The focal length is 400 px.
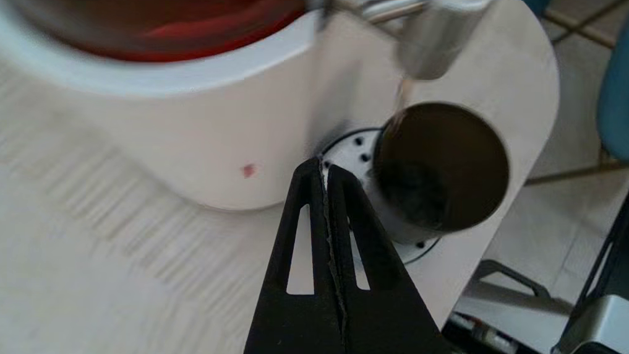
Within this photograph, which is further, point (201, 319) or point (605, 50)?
point (605, 50)

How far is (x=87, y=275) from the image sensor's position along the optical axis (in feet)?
1.174

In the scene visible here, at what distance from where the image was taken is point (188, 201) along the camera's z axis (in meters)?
0.382

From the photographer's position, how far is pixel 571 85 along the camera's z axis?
1.217m

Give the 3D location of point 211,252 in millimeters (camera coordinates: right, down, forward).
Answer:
(-96, 70, 366)

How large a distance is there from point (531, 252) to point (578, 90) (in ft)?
1.638

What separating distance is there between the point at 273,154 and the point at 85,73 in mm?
120

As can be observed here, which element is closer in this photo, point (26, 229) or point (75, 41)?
point (75, 41)

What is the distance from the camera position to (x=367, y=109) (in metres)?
0.414

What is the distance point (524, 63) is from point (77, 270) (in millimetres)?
492

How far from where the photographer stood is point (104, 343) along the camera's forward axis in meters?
0.339

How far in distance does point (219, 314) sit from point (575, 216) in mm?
1087

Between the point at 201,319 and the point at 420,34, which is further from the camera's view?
the point at 201,319

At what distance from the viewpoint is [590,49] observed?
1.247 meters

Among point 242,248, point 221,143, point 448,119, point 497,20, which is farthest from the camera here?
point 497,20

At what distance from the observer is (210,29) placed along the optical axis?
0.148m

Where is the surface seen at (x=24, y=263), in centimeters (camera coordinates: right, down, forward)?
(-27.7, 8.3, 36.0)

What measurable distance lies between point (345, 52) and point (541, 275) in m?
1.051

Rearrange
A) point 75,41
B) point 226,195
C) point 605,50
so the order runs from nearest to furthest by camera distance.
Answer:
point 75,41 < point 226,195 < point 605,50

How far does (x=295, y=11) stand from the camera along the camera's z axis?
0.156m

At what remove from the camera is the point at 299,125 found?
230 millimetres

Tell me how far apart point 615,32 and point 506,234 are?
2.198 feet

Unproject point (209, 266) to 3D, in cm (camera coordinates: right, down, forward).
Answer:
(-9.6, 8.2, 36.2)
